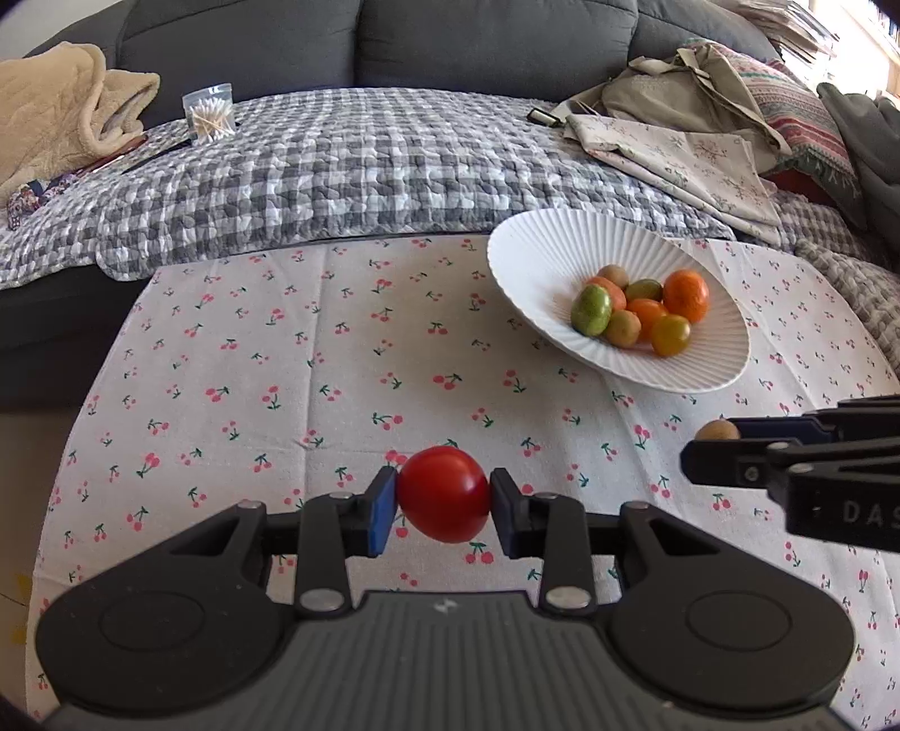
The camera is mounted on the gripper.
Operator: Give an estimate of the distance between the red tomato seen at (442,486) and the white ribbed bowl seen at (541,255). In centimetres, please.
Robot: approximately 24.4 cm
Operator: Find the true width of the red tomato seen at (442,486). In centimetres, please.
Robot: approximately 3.7 cm
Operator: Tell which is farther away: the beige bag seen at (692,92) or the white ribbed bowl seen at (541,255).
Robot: the beige bag
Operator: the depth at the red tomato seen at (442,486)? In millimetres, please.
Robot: approximately 142 mm
